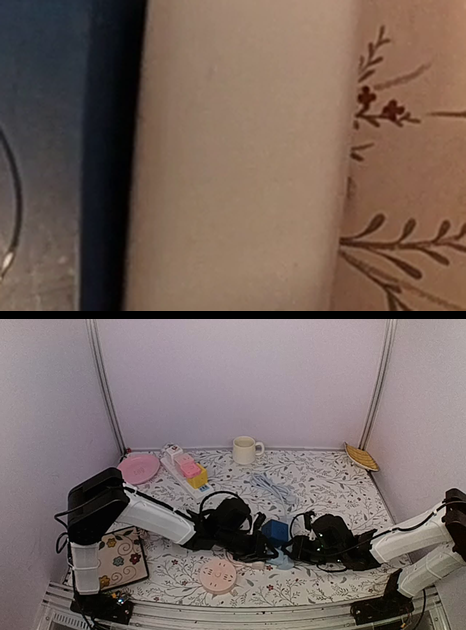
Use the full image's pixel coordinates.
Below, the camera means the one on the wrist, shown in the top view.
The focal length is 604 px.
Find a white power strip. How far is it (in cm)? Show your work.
Location: (256, 36)
Edges: (137, 99), (352, 118)
Span in the image = sqrt((352 - 137)^2 + (118 - 99)^2) = 216 px
Actual span: about 2.6 cm
Distance from the camera = focal length * actual span / span in the image = 604 * 2.6 / 216 = 7.3 cm
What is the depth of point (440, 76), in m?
0.108
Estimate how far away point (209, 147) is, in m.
0.072
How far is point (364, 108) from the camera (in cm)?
11.7
